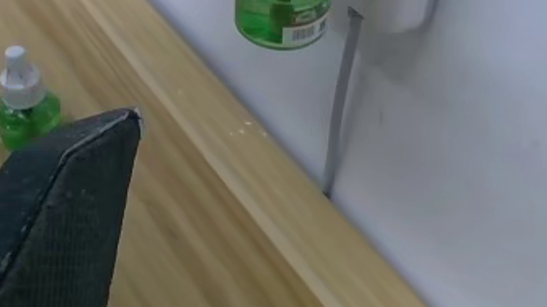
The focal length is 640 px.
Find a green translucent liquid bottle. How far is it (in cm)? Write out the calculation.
Location: (281, 12)
Opposite edges: (236, 8), (326, 14)
Span in pixels = √((326 - 236)² + (14 - 8)²) = 90 px
Actual span ≈ 3.9 cm
Distance = focal length · actual span / span in pixels = 640 · 3.9 / 90 = 27.7 cm
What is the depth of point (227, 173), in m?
0.489
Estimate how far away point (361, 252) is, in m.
0.447
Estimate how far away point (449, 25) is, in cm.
33.1
